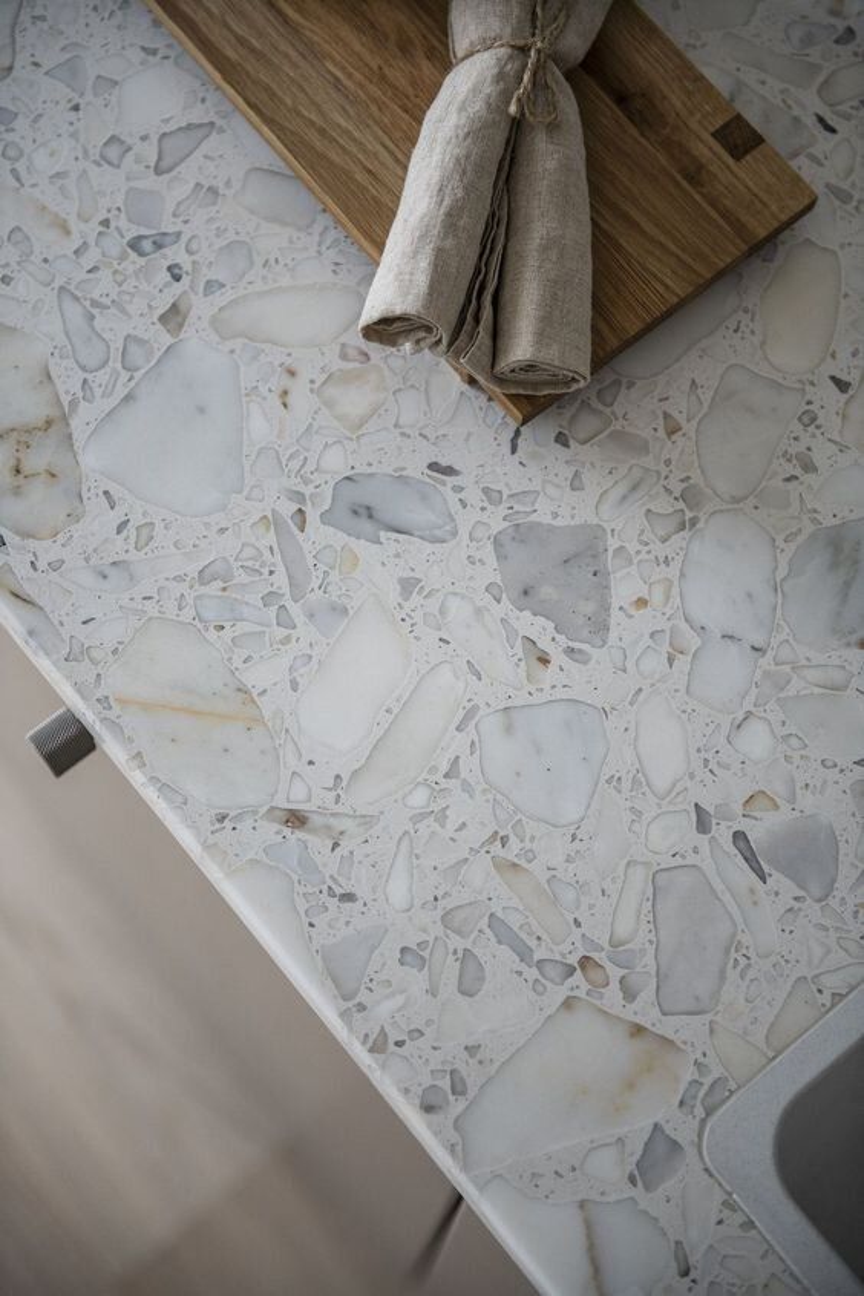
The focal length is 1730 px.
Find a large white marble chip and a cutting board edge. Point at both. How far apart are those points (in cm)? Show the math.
Large white marble chip: at (570, 1085), depth ≈ 85.8 cm
Cutting board edge: at (665, 316), depth ≈ 94.8 cm
Gap in the image plane ≈ 40.2 cm
Depth gap = 94.8 − 85.8 = 9.0 cm
Distance = √(gap in the image plane² + depth gap²) = √(40.2² + 9.0²) = 41.2 cm
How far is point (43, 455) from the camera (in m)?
0.958
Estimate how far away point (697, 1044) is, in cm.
86.4
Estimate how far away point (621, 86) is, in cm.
97.6
